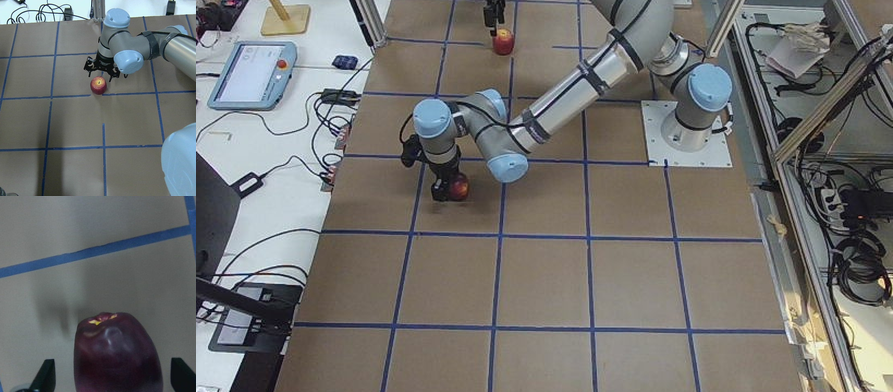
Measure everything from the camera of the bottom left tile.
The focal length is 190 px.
Pixel (14, 379) appears at a camera distance of 19.7 cm.
Taking depth into account, the apple at pixel (117, 355) and pixel (104, 324) are 2.7 cm apart.
Looking through the camera, the apple at pixel (117, 355) is about 15.2 cm away.
Looking through the camera, pixel (75, 297) is about 19.3 cm away.
